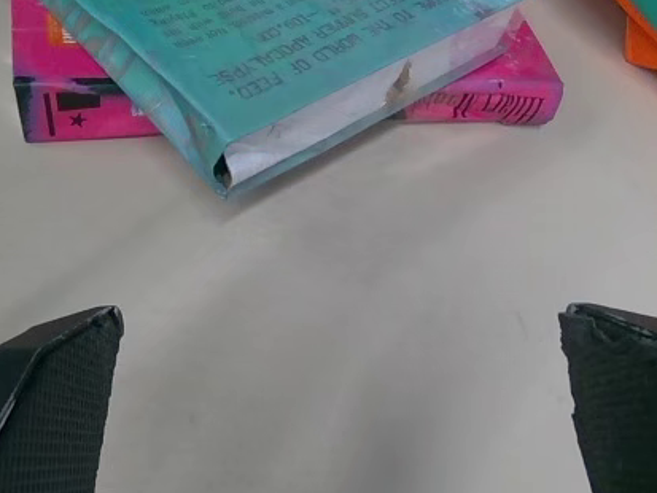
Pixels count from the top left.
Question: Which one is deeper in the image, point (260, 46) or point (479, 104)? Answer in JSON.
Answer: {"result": "point (479, 104)"}

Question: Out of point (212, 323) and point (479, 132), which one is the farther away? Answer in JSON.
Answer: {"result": "point (479, 132)"}

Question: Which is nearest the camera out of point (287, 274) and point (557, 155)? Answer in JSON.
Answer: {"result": "point (287, 274)"}

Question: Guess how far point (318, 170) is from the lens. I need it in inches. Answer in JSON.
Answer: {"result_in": 9.1}

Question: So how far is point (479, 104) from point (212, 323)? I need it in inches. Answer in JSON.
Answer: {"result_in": 5.7}

